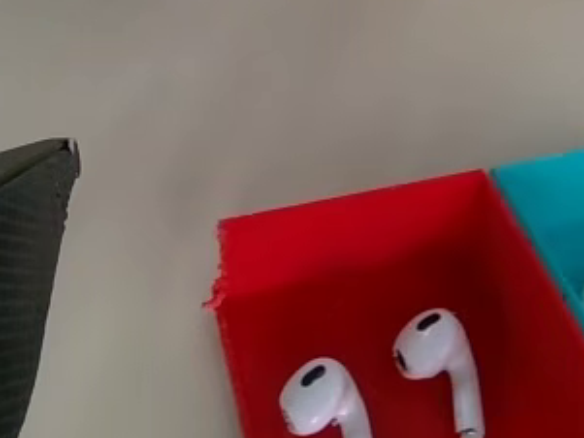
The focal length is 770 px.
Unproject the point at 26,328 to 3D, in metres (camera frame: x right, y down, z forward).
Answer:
(-0.029, 0.012, 0.084)

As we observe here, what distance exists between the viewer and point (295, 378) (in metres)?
0.20

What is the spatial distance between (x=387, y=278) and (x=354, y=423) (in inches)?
1.76

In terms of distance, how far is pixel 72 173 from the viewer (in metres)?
0.10

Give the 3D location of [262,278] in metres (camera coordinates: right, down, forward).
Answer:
(-0.008, 0.016, 0.212)

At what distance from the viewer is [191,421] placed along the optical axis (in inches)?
7.74

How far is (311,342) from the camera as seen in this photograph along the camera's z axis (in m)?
0.21

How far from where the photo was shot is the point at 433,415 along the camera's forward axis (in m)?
0.20

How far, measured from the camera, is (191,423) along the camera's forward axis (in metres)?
0.20

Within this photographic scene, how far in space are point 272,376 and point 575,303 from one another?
0.08 metres

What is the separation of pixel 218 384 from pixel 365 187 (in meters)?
0.08

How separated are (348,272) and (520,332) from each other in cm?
4.9

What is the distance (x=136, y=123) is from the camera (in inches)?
10.36

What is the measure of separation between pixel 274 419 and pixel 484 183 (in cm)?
8.1

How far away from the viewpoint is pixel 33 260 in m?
0.09

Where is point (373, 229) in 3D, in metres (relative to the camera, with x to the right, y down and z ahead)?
(0.022, 0.002, 0.206)

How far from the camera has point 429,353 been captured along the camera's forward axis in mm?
198
